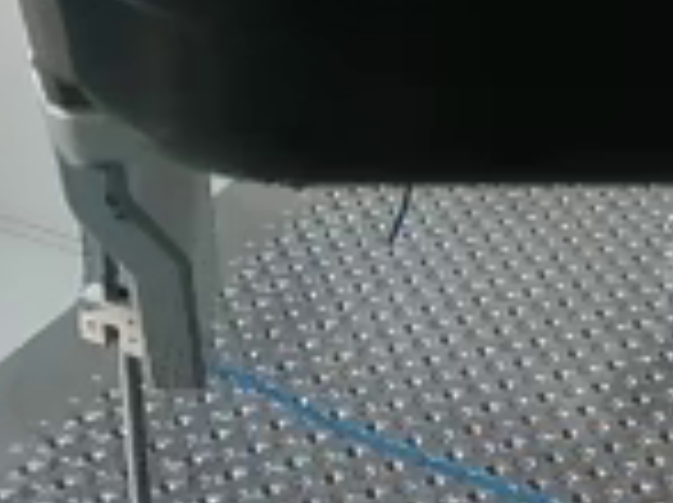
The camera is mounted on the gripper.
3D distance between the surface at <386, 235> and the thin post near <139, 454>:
0.274 m
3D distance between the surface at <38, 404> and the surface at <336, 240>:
0.206 m
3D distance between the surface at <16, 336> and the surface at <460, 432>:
1.361 m
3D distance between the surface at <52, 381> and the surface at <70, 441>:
0.046 m
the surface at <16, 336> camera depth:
1.905 m
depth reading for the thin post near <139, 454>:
0.549 m
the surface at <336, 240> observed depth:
0.781 m
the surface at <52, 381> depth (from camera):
0.667 m
